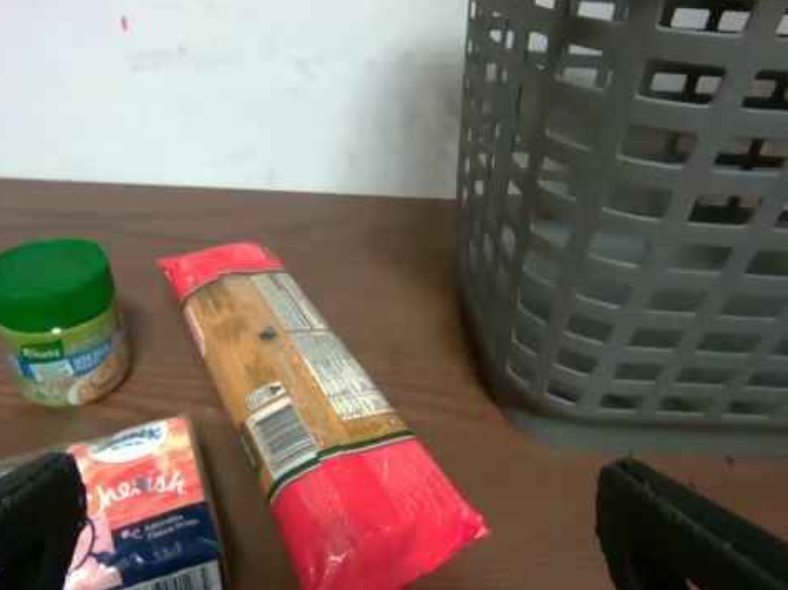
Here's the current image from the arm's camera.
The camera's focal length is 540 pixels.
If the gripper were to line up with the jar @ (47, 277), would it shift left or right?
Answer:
Left.
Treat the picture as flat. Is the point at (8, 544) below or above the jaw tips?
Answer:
Below.
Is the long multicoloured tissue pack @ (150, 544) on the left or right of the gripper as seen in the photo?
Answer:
Left.
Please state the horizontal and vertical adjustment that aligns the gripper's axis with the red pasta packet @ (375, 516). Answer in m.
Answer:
0.016 m right / 0.122 m down.
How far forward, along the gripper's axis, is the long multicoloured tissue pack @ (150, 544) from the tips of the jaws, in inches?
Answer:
2.7 in.
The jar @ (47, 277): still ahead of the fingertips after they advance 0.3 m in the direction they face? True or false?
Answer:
False.
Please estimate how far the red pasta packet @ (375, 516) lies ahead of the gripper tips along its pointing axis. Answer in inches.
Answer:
4.0 in.
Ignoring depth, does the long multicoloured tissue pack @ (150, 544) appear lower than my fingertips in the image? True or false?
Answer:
True.
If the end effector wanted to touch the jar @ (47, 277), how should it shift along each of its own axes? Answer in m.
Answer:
0.159 m left / 0.047 m down / 0.193 m forward.
